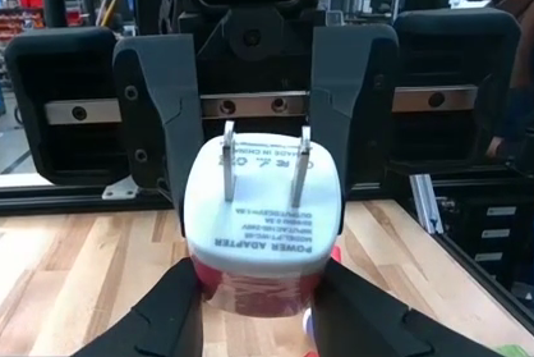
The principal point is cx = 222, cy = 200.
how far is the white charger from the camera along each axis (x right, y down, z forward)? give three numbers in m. (0.008, -0.001, 0.080)
